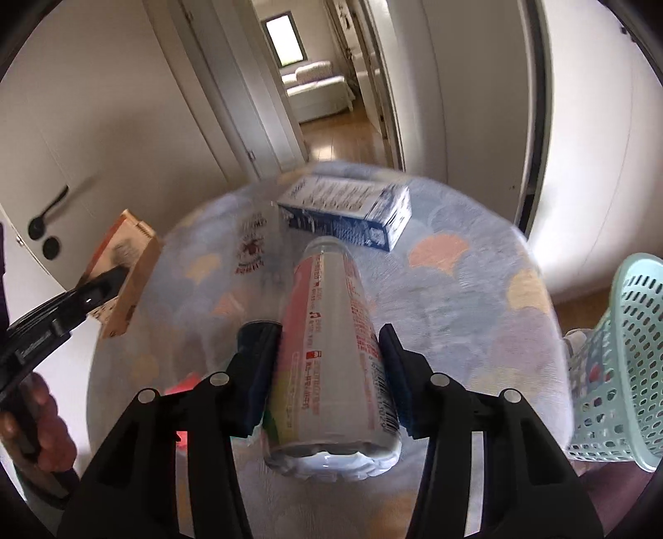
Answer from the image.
So how far is the table at (456, 311) from the spot at pixel (195, 204) in inches?
36.4 inches
From where this photo was taken, how far away is the table at (456, 311) in inches?
6.8 inches
Any idea how far the spot at pixel (420, 477) is from the spot at pixel (473, 237) in inches?
7.9 inches
How far is the spot at pixel (501, 264) from the spot at pixel (219, 166) in inches?
44.7 inches
